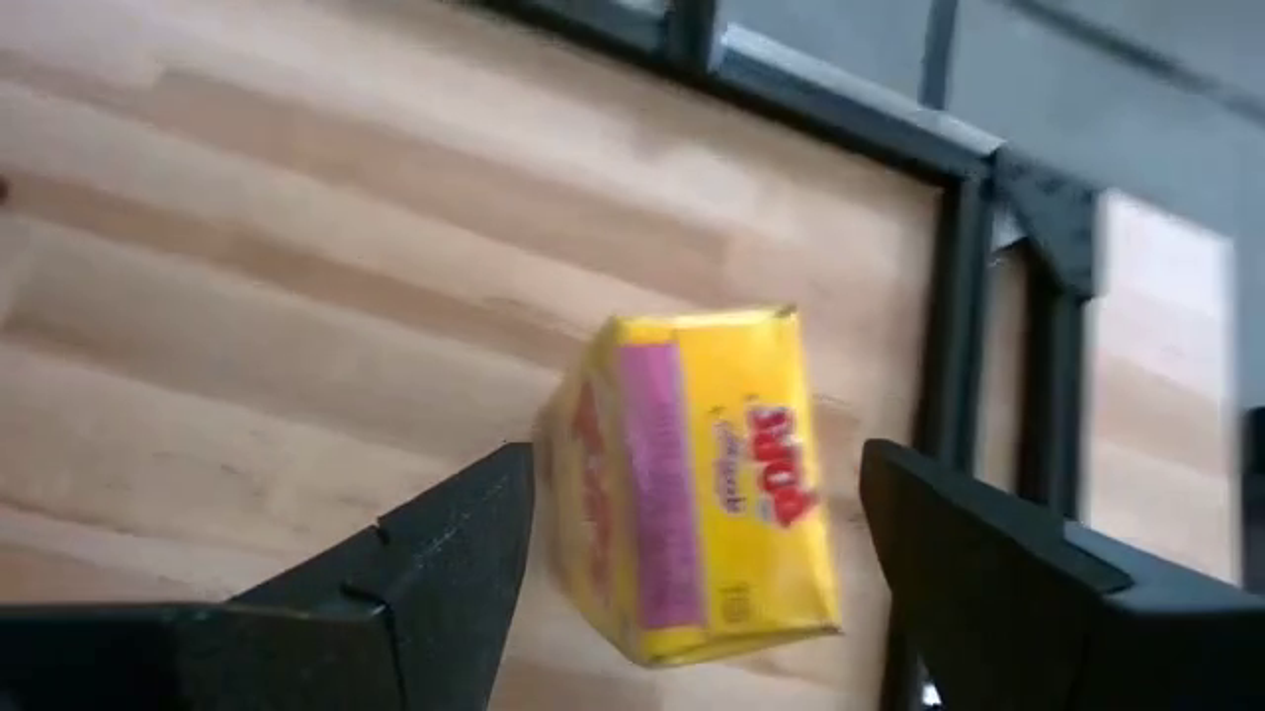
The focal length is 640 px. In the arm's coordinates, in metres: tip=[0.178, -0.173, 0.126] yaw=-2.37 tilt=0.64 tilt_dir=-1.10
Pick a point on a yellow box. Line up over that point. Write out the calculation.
Yellow box: pixel (674, 437)
Spot straight below the gripper: (673, 473)
Gap right in the image ~ 0.001 m
Gap up in the image ~ 0.008 m
Image right, in the arm's axes = (cos(yaw), sin(yaw)) = (cos(-2.37), sin(-2.37)) = (-0.717, -0.697)
Image up, in the arm's axes = (-sin(yaw), cos(yaw)) = (0.697, -0.717)
Move = gap right * image right + gap up * image up = 0.001 * (-0.717, -0.697) + 0.008 * (0.697, -0.717) = (0.005, -0.006) m
Target = tip + move = (0.178, -0.173) + (0.005, -0.006) = (0.183, -0.179) m
Length of the move = sqrt(0.005**2 + (-0.006)**2) = 0.008 m
Lined up before the move (within 0.02 m)? 0.008 < 0.02, so yes
